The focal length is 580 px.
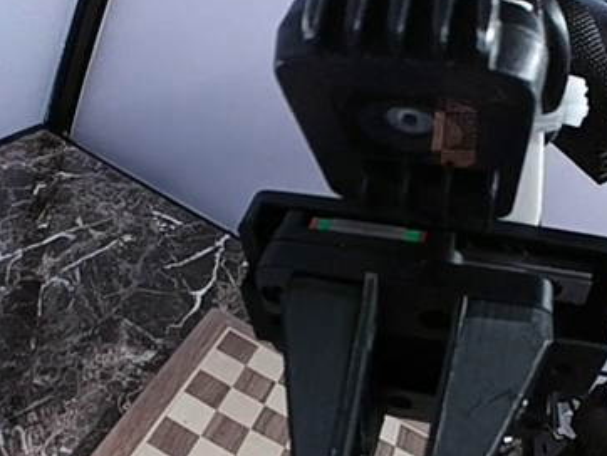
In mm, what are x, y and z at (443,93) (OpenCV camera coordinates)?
(19, -18, 74)

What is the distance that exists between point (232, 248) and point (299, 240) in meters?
0.529

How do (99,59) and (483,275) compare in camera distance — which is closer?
(483,275)

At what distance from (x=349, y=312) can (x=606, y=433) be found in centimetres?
43.7

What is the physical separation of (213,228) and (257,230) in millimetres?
540

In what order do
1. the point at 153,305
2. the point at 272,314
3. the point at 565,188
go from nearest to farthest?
the point at 272,314, the point at 153,305, the point at 565,188

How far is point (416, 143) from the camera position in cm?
9.0

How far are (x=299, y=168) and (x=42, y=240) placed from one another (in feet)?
1.053

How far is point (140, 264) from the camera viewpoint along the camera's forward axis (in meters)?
0.574

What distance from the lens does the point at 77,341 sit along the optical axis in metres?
0.456

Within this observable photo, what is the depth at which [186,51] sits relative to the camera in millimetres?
703

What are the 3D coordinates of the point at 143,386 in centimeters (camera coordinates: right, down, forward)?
(-13.2, 12.7, 44.7)

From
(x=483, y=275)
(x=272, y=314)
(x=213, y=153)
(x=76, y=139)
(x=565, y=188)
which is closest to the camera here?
(x=483, y=275)

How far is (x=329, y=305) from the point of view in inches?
5.08

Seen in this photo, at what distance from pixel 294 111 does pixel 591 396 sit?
1.645 ft

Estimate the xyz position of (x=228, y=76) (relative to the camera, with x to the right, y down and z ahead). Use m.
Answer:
(-0.094, -0.189, 0.698)

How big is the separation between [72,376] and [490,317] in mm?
392

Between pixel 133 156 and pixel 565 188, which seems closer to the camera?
pixel 565 188

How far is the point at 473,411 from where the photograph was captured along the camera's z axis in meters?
0.110

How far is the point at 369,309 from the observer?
0.414 feet

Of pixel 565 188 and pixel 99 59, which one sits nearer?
pixel 565 188

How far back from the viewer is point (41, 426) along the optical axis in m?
0.374

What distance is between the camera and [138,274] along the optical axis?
558 mm
